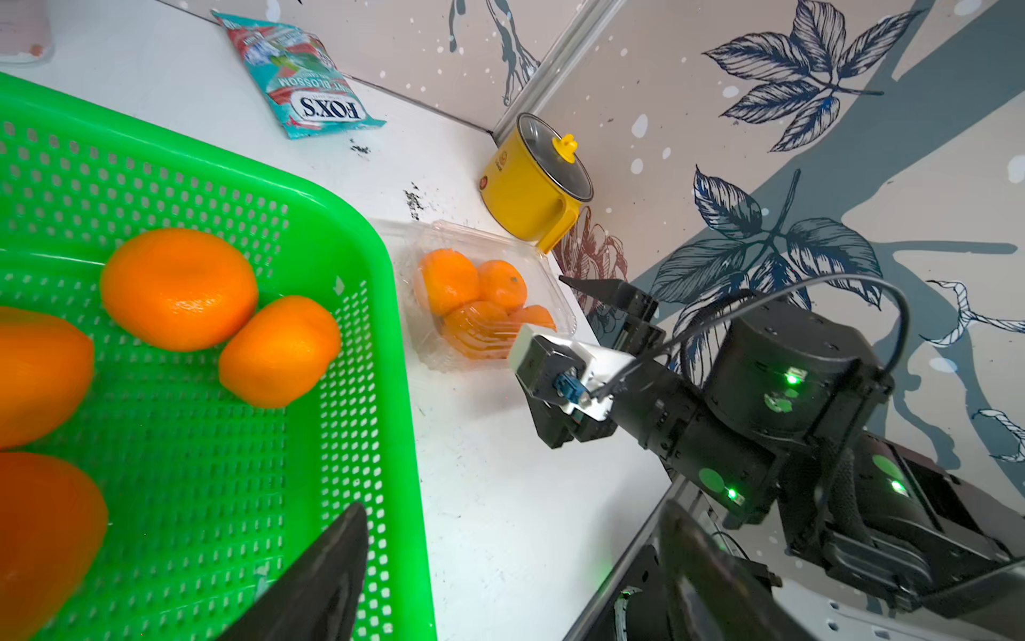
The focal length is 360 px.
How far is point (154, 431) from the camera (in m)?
0.221
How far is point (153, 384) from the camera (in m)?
0.231
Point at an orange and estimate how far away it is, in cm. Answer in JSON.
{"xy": [176, 279], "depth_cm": 21.3}
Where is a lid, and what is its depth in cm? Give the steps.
Location: (546, 145)
Edge pixels: (524, 113), (591, 198)
Size in pixels = √((591 − 524)² + (198 − 113)²) = 108 px
Actual size ≈ 16.9 cm
Distance = focal length × actual size / size in pixels = 360 × 16.9 / 108 = 56.3 cm
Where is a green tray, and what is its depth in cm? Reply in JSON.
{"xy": [226, 482], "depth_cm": 23.3}
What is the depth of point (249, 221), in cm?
26.9
